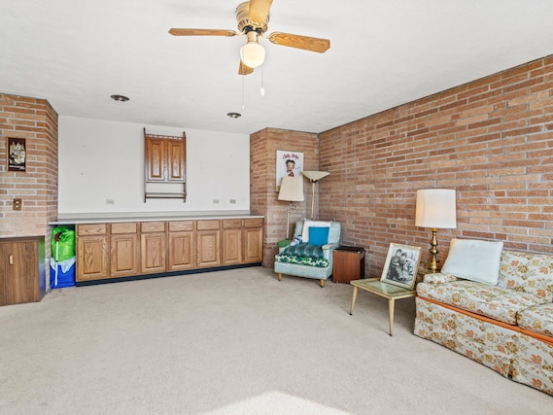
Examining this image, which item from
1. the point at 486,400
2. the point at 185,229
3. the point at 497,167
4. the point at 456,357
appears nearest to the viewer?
the point at 486,400

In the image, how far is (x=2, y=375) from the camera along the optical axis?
6.57 feet

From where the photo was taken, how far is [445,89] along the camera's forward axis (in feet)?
11.4

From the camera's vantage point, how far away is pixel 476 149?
3.20 m

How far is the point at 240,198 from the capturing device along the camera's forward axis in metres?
5.71

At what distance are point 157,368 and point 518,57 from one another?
12.7ft

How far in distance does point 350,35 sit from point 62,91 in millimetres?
3202

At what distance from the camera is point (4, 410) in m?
1.67

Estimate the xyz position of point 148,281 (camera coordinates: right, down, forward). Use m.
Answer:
(-1.91, 1.10, 4.41)

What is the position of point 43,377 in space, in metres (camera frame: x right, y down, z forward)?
(-1.59, 1.16, 2.00)

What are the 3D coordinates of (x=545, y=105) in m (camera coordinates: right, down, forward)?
(2.33, -0.88, 2.72)

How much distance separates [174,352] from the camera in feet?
7.78

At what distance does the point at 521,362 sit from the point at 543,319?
334 mm

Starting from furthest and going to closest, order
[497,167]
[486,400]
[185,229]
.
[185,229], [497,167], [486,400]

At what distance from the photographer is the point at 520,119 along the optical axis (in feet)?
9.44

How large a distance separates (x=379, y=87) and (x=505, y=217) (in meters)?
1.81

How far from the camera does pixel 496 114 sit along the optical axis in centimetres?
305

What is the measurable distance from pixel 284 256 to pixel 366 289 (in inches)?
62.9

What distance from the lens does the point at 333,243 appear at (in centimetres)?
478

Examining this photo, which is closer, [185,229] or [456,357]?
[456,357]

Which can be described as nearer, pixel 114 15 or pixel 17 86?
pixel 114 15

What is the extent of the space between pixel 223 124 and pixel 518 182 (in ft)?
12.9

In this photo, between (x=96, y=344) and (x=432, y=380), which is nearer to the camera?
(x=432, y=380)
